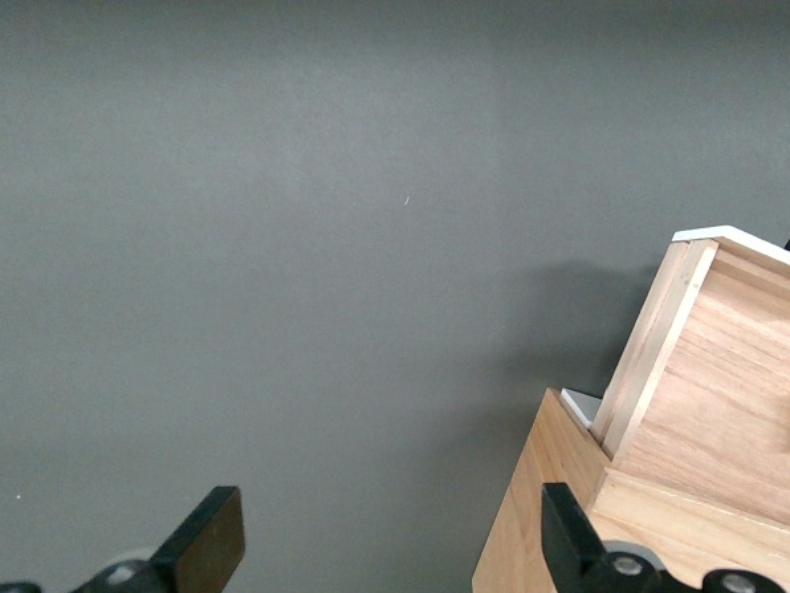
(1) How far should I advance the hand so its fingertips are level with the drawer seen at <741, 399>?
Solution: 0.276 m.
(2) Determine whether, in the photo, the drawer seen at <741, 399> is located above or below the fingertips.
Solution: Above.
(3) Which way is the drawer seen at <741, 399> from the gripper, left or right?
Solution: Right.
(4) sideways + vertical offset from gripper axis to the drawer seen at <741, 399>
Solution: Right 0.282 m and down 0.028 m.
